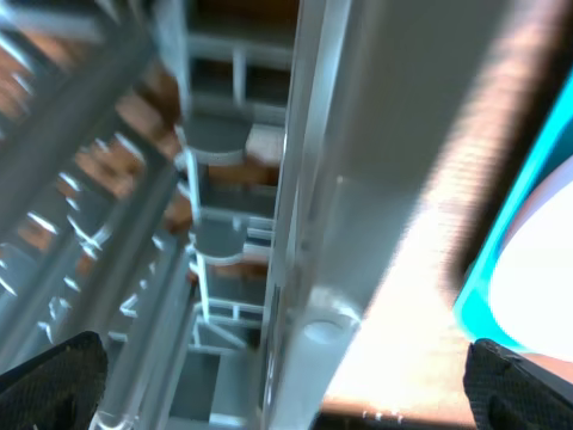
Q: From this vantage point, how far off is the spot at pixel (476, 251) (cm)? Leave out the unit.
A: 19.4
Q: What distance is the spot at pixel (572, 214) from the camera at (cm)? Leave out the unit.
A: 15.4
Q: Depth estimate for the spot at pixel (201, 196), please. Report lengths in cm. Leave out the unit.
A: 16.1
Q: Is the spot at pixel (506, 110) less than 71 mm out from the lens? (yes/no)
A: No.
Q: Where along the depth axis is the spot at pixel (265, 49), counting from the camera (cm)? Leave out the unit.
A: 11.5
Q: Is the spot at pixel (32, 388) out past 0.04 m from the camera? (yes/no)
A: Yes.
